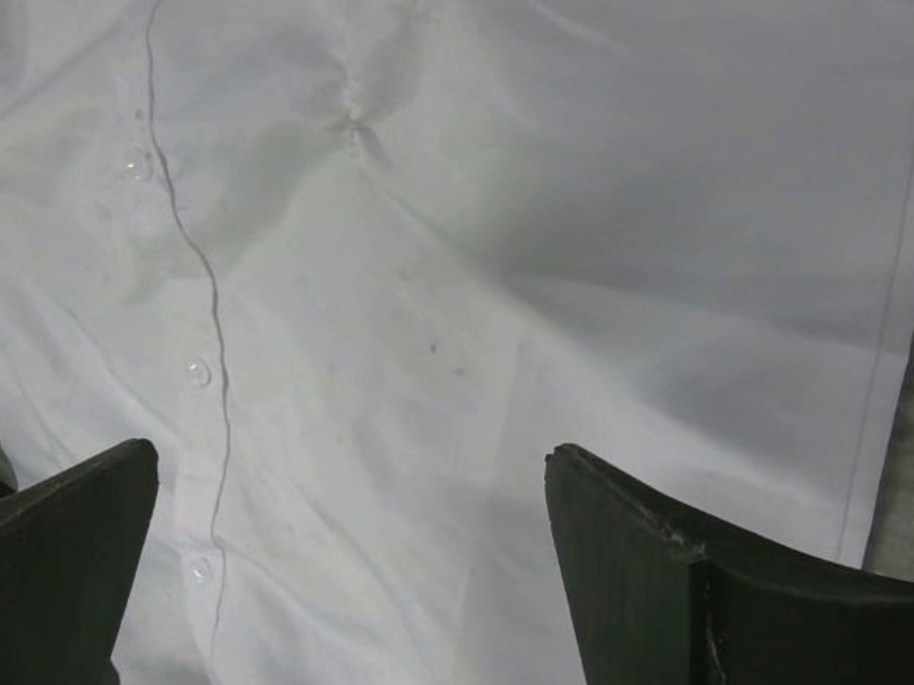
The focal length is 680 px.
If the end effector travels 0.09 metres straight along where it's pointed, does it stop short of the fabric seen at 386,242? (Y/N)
N

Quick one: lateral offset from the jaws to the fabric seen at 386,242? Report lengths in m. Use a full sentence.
Centering the tool tip on the fabric seen at 386,242 calls for a sideways translation of 0.008 metres right.

